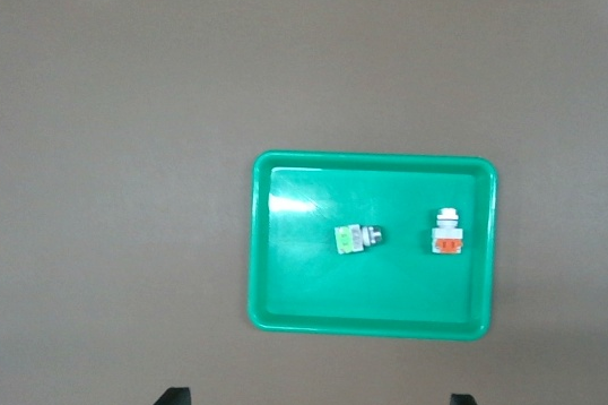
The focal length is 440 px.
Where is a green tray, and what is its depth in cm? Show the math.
Location: (373, 316)
Edge pixels: (250, 240), (494, 250)
Size in the image = √((494 - 250)² + (250 - 240)²) = 244 px
Real size ≈ 34.0 cm
Depth = focal length · real size / size in the image = 440 · 34.0 / 244 = 61.3 cm
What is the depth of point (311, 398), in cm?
64.4
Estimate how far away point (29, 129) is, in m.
0.64
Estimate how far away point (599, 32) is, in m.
0.61
